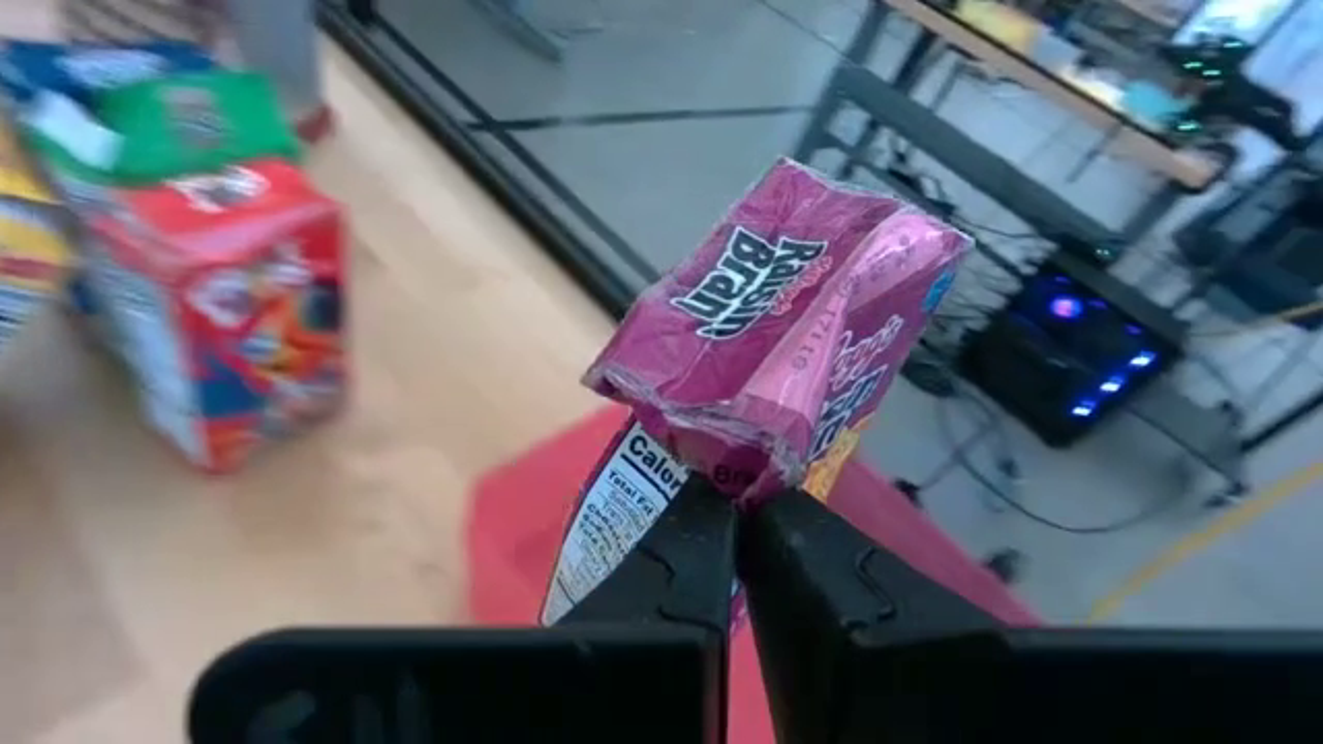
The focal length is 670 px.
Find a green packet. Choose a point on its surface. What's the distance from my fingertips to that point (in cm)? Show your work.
Where the fingertips would meet: at (730, 489), depth ≈ 10.9 cm
Green packet: at (195, 120), depth ≈ 24.7 cm
Forward = object depth - fingertip depth = 24.7 - 10.9 = 13.8 cm
Right of the fingertips ≈ -18.6 cm
Down from the fingertips ≈ -11.4 cm
Distance = sqrt(forward^2 + right^2 + down^2) = sqrt(13.8^2 + (-18.6)^2 + (-11.4)^2) = 25.8 cm
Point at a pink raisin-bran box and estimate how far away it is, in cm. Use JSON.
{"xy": [759, 344], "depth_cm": 9.8}
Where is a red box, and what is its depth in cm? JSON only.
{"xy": [218, 246], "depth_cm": 22.8}
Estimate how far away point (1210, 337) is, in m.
2.468
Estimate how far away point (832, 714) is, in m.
0.062
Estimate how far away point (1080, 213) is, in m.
2.196
